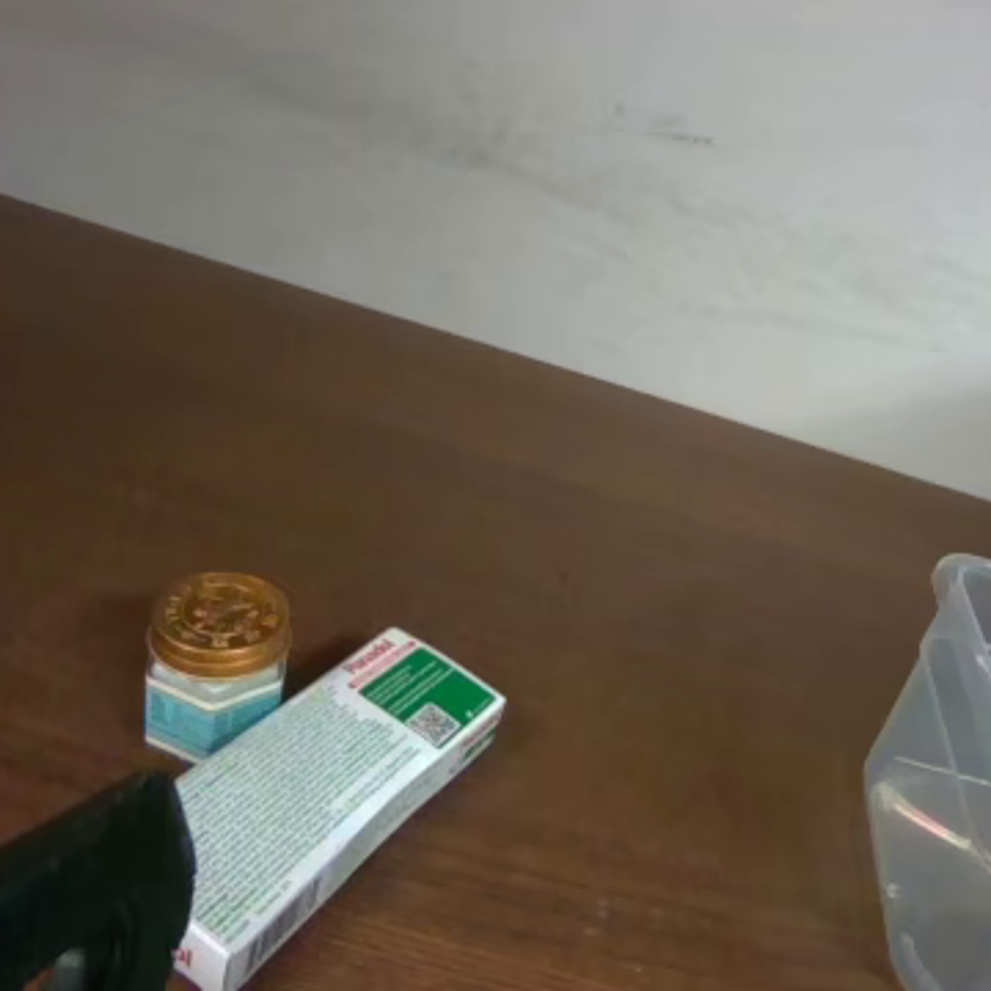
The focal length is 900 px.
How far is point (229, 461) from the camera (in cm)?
42.5
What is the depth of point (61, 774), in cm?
26.4
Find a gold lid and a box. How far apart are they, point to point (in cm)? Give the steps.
Gold lid: at (221, 617), depth ≈ 26.7 cm
Box: at (301, 796), depth ≈ 24.8 cm
Offset across the image ≈ 5.7 cm
Depth offset = 26.7 - 24.8 = 1.9 cm
Distance = sqrt(offset across the image^2 + depth offset^2) = sqrt(5.7^2 + 1.9^2) = 6.0 cm
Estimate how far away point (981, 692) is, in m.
0.274
